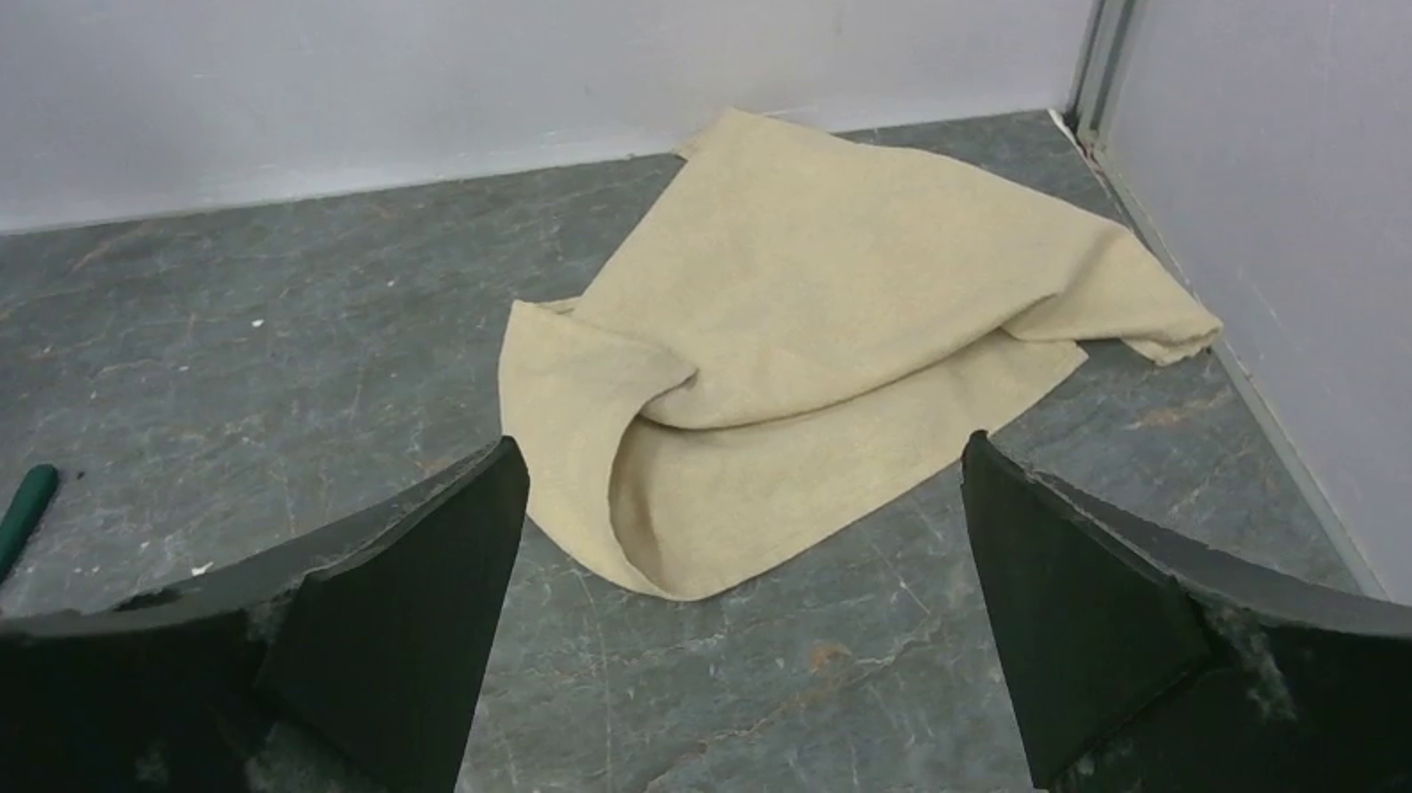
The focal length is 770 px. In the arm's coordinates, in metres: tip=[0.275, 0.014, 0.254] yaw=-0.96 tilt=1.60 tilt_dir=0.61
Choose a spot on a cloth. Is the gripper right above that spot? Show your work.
Cloth: pixel (840, 304)
Going straight down, the gripper lands at: (801, 776)
Error right in the picture ~ 0.038 m
Error up in the picture ~ 0.275 m
Picture right, in the arm's axes = (cos(yaw), sin(yaw)) = (cos(-0.96), sin(-0.96)) = (0.574, -0.819)
Picture up, in the arm's axes = (-sin(yaw), cos(yaw)) = (0.819, 0.574)
Move = error right * picture right + error up * picture up = 0.038 * (0.574, -0.819) + 0.275 * (0.819, 0.574) = (0.247, 0.127) m
New position = tip + move = (0.275, 0.014) + (0.247, 0.127) = (0.522, 0.141) m
Distance to move = sqrt(0.247**2 + 0.127**2) = 0.278 m
Lined up (within 0.02 m)? 0.278 >= 0.02, so no
